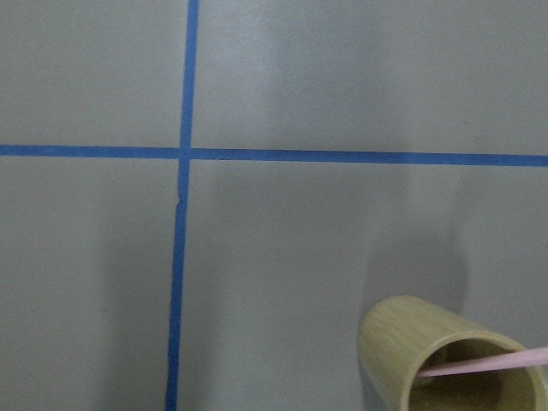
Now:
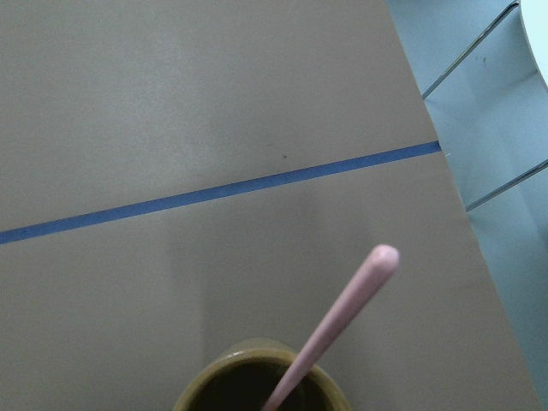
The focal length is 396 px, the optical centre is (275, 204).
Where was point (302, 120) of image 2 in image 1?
[504, 105]
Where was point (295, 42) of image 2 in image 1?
[517, 18]
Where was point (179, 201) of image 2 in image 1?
[370, 158]
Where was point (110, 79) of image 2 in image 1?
[326, 19]
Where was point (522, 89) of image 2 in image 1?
out of view
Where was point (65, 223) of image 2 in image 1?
[268, 154]
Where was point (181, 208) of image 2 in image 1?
[370, 165]
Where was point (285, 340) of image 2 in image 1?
[437, 304]
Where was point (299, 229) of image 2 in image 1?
[474, 211]
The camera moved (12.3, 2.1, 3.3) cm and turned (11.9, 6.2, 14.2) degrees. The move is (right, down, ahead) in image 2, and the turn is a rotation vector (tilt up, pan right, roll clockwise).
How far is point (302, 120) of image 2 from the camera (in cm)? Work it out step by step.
Same point in image 1: (504, 105)
Lens distortion: small
Corrected for the turn = (504, 105) rotated by (-11.9, -6.2, -14.2) degrees = (424, 148)
Shift in x = 424 - 302 = 122 px
Pixels from centre = 424 - 275 = 149 px
Depth = (focal length · move right - pixels from centre · move ahead) / shift = (396 · 12.3 - 149 · 3.3) / 122 = (4870.8 - 491.7) / 122 = 4379.1 / 122 = 35.9 cm
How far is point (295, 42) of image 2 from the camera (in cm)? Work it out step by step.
Same point in image 1: (517, 18)
Lens distortion: small
Corrected for the turn = (517, 18) rotated by (-11.9, -6.2, -14.2) degrees = (410, 76)
Shift in x = 410 - 295 = 115 px
Pixels from centre = 410 - 275 = 135 px
Depth = (focal length · move right - pixels from centre · move ahead) / shift = (396 · 12.3 - 135 · 3.3) / 115 = (4870.8 - 445.5) / 115 = 4425.3 / 115 = 38.5 cm
